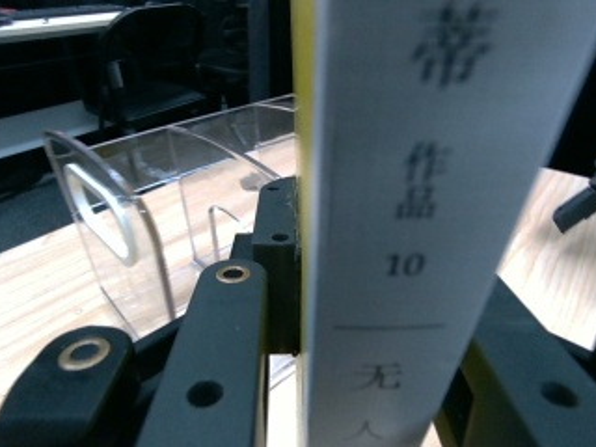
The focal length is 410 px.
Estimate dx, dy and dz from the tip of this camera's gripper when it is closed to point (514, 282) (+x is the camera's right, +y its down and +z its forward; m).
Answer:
(0.167, 0.046, 0.217)

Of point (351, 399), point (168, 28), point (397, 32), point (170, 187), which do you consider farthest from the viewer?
point (168, 28)

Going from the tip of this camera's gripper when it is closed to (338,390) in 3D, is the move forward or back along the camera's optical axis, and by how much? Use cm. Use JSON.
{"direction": "back", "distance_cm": 4.7}

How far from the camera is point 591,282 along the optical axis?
32.7 centimetres

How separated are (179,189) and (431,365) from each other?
27.0 centimetres

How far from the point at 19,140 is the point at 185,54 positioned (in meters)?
0.888

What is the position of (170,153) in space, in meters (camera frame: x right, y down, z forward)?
(-0.091, -0.050, 0.290)

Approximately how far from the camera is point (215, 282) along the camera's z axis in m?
0.075

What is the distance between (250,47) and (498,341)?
167.6 cm

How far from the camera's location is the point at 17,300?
323mm

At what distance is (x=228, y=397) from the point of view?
0.170 feet

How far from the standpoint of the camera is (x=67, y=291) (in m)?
0.330

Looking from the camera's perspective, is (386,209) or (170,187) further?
(170,187)

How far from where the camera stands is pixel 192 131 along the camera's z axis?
0.299 metres

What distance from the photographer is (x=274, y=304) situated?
8.5cm

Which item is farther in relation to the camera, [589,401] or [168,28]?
[168,28]

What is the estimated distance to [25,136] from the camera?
1605mm

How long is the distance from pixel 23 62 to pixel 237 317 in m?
2.034

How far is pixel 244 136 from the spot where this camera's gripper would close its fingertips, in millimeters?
234

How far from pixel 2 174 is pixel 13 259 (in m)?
1.738

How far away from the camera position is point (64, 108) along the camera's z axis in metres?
1.760

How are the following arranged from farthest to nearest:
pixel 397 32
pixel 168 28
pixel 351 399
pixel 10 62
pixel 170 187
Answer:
pixel 168 28 > pixel 10 62 > pixel 170 187 > pixel 351 399 > pixel 397 32

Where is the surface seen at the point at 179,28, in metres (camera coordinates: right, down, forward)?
(-0.575, -0.947, 1.962)

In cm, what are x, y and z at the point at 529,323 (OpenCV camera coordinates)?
(3.8, 1.7, 6.6)

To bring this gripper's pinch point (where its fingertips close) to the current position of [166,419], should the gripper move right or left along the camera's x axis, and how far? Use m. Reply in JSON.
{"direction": "left", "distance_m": 0.026}

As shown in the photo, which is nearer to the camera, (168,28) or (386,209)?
(386,209)

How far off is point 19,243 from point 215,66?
114.9 cm
